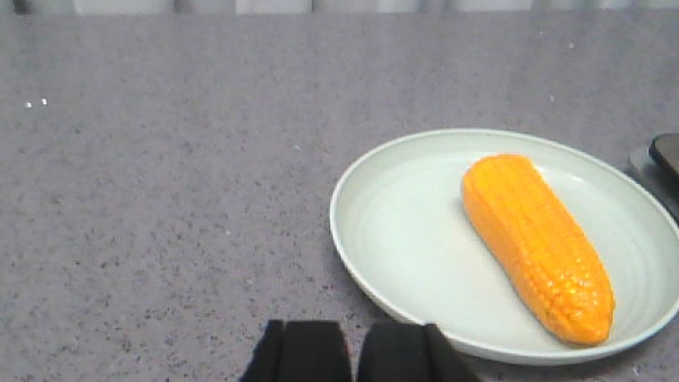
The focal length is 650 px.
width of the corn?
A. 1.3 cm
B. 0.7 cm
C. 4.4 cm
D. 2.4 cm
C
How far is the corn from where the picture was taken?
A. 73.7 cm
B. 107.4 cm
C. 50.5 cm
D. 34.6 cm
D
